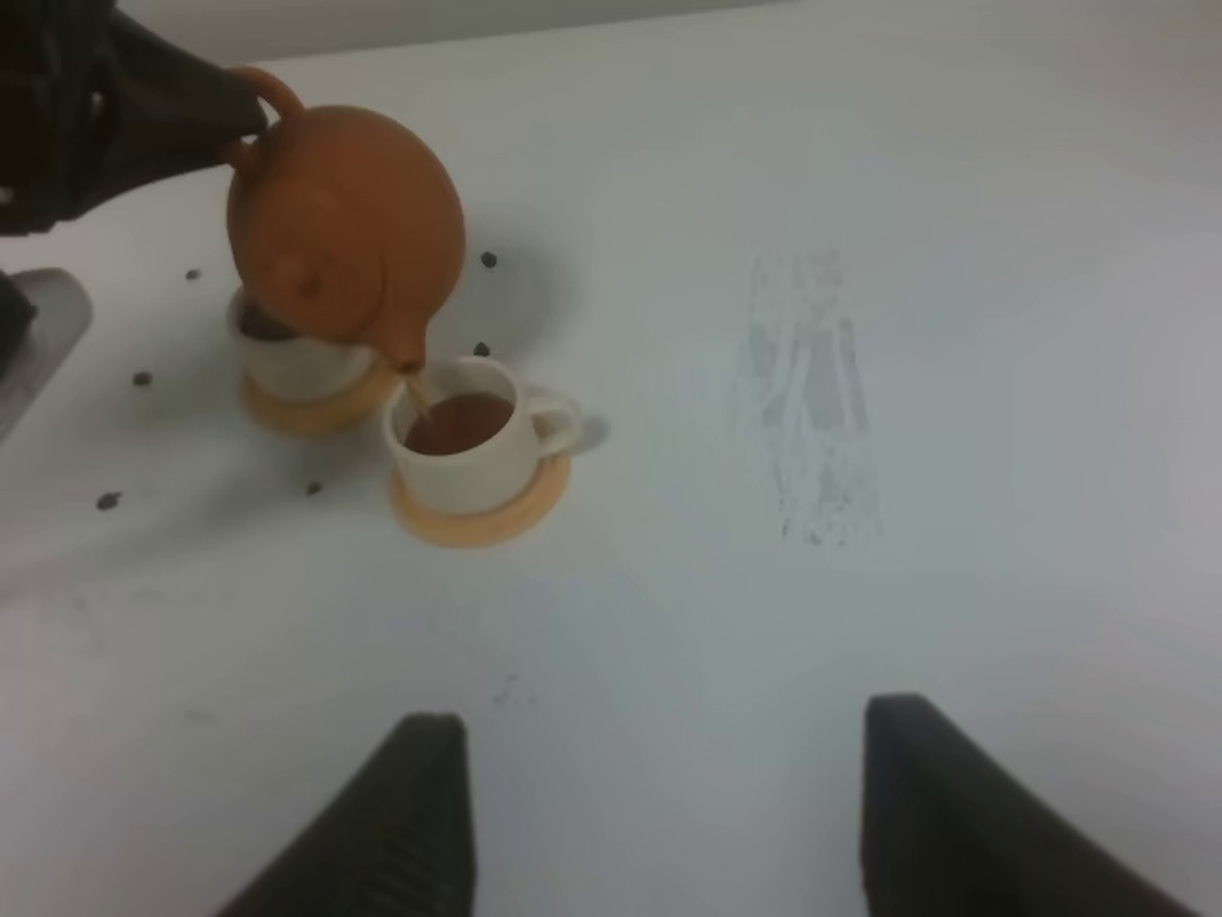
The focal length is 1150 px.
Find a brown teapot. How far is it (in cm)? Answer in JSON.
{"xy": [348, 214], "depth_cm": 36.2}
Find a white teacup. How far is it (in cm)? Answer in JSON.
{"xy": [463, 436], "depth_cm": 45.4}
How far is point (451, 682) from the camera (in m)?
0.408
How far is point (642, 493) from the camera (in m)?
0.453
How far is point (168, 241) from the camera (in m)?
0.601
